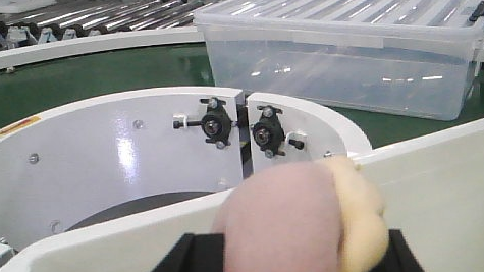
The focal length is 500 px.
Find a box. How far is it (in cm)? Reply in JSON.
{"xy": [392, 49], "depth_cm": 89.3}
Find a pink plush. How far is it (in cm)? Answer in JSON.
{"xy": [279, 221], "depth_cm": 10.7}
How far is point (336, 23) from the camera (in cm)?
91.3
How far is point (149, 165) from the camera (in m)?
1.06
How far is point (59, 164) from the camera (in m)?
0.95
